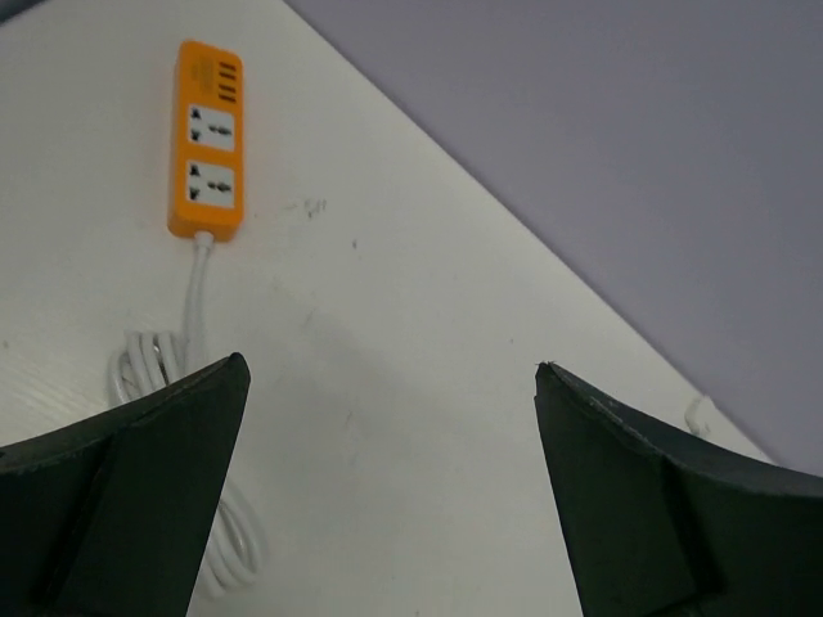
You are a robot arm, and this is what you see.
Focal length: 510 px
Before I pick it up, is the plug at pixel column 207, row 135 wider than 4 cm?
Yes.

